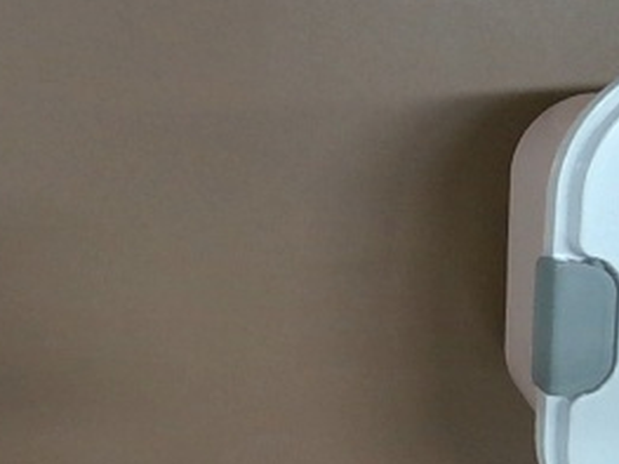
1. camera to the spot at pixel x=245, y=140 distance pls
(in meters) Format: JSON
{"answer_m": 0.557}
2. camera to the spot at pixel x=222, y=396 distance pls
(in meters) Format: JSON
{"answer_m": 0.585}
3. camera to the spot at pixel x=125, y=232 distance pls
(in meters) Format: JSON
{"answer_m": 0.558}
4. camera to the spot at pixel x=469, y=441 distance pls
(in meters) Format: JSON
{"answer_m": 0.612}
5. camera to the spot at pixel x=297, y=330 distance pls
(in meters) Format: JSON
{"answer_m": 0.584}
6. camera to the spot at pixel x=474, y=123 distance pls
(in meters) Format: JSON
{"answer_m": 0.574}
